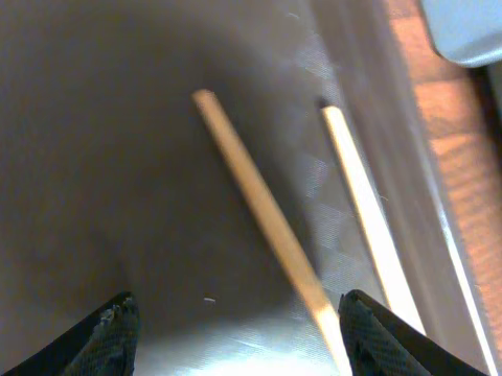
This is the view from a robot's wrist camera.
[request] Give the distance from the end effector fingertips to the thin wooden chopstick at (278, 234).
[reply] 0.027 m from the fingertips.
